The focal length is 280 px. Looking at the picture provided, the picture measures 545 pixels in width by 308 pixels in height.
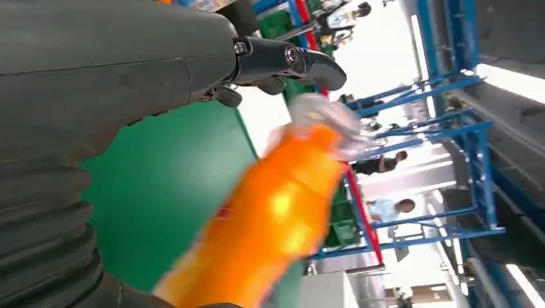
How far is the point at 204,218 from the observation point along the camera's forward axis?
1.803 ft

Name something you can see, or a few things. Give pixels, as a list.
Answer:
- blurred bottle [270,224]

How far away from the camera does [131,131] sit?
1.447ft

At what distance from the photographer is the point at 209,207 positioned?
1.888ft

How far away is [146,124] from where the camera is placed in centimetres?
47.6
